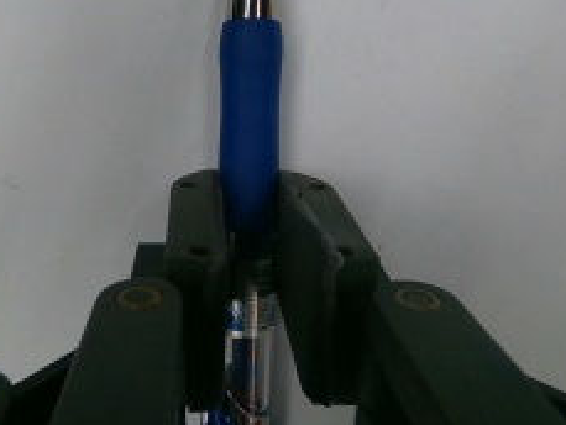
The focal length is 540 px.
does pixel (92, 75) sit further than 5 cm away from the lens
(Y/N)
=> Y
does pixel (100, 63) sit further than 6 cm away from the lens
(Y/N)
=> Y
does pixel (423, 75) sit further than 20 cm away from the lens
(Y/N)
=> N
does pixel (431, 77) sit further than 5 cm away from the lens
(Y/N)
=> Y
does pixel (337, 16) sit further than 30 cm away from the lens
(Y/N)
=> N
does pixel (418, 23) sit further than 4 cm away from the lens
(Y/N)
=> Y
